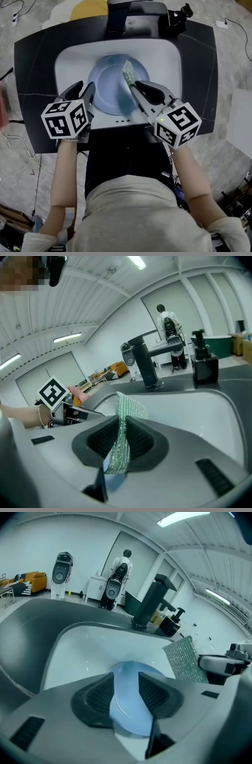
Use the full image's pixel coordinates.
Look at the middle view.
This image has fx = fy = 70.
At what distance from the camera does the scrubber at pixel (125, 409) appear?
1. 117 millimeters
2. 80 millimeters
1
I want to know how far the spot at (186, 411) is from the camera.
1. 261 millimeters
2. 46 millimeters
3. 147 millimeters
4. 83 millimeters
3
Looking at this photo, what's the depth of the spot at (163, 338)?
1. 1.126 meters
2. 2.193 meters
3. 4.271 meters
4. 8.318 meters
2
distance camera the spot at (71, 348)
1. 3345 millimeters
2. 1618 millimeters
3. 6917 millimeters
1
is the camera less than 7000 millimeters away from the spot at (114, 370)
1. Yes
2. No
1
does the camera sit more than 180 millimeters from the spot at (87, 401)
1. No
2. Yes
2
